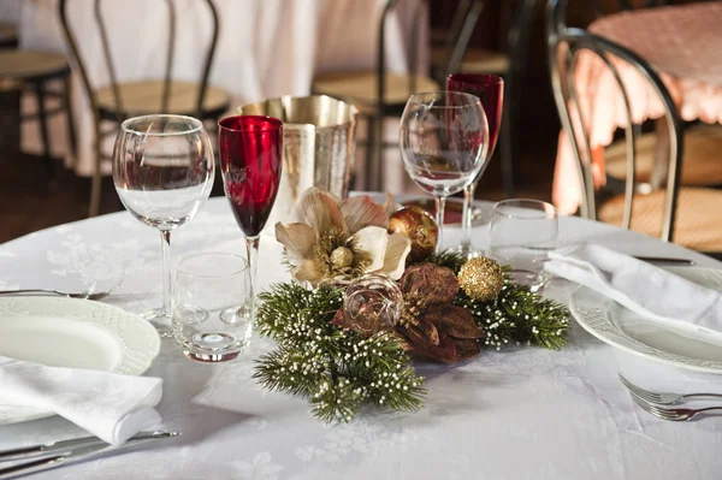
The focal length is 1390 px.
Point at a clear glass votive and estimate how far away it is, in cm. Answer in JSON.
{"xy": [211, 307], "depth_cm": 128.4}
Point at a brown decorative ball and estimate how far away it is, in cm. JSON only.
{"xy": [415, 230], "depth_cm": 140.5}
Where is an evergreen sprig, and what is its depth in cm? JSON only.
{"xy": [382, 353], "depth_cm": 123.9}
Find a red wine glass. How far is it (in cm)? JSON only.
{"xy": [252, 181], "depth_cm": 132.5}
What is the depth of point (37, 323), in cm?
134.9
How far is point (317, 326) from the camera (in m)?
1.277
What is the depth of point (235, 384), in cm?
128.0
